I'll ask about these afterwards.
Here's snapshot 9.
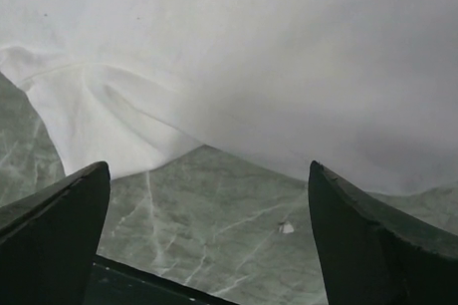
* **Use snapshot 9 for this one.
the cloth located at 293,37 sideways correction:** 39 millimetres right.
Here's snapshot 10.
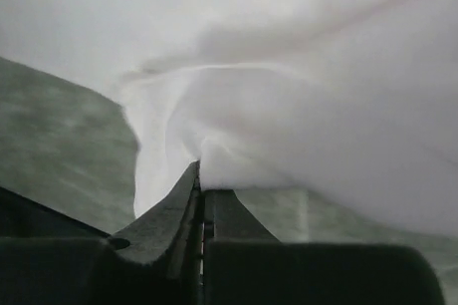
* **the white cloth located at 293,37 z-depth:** 170 millimetres.
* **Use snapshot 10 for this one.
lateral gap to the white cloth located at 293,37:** 36 millimetres right.
